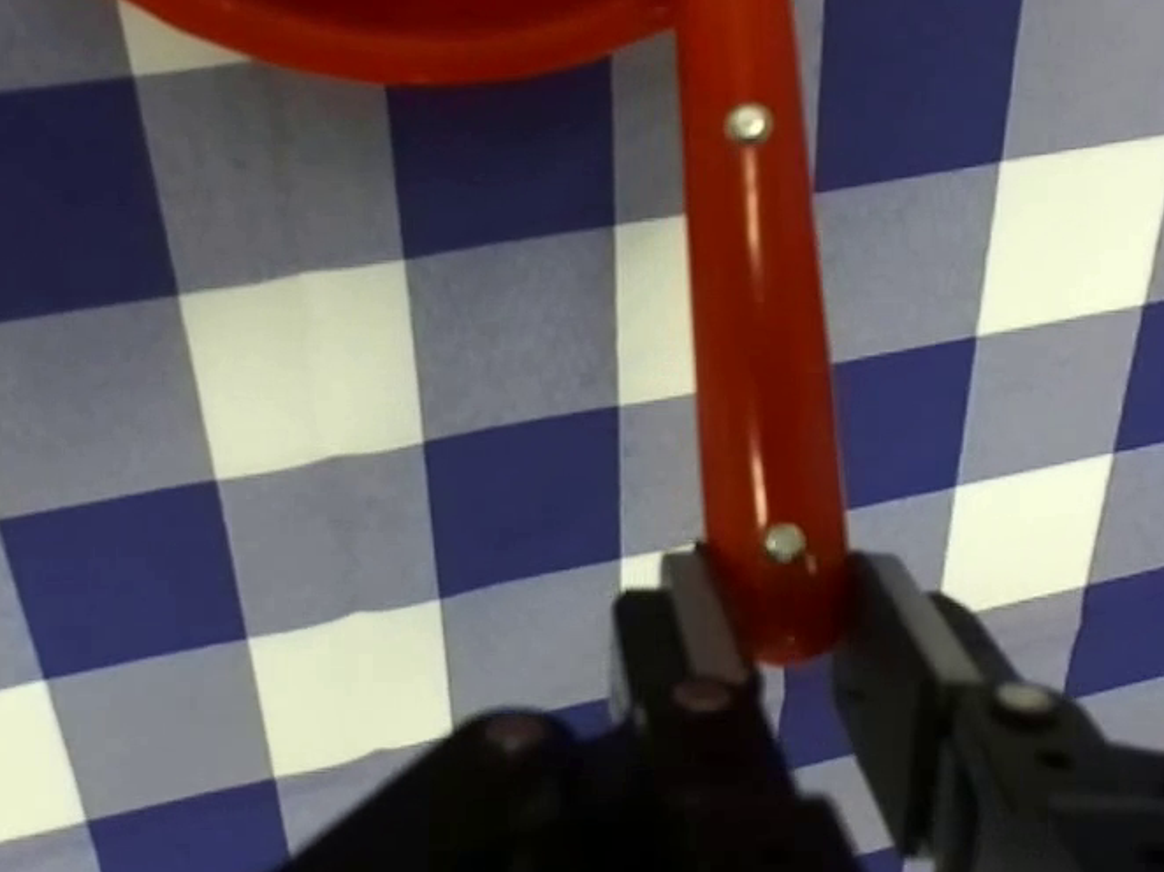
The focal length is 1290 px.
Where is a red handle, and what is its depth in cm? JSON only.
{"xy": [756, 285], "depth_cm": 15.8}
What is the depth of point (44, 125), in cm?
22.4
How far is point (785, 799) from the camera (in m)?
0.105
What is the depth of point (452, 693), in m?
0.305
